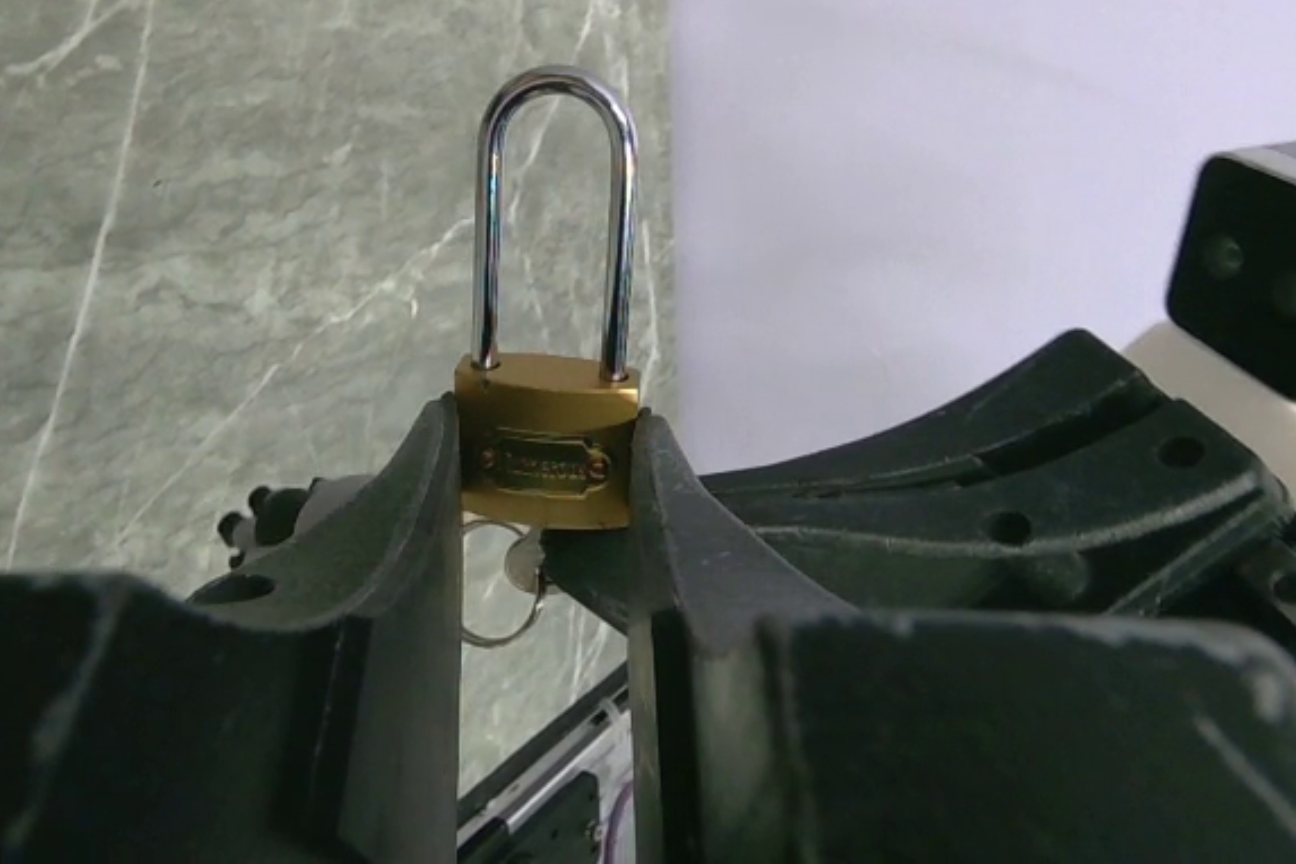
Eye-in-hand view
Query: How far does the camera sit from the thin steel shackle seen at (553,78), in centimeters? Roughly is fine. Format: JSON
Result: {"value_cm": 14}
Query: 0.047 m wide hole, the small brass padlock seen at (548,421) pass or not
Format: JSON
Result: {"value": true}
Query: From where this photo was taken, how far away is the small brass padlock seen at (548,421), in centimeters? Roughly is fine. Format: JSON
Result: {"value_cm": 14}
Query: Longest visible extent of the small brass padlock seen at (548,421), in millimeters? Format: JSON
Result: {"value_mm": 73}
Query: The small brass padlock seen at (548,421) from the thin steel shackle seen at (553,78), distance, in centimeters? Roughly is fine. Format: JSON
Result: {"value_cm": 5}
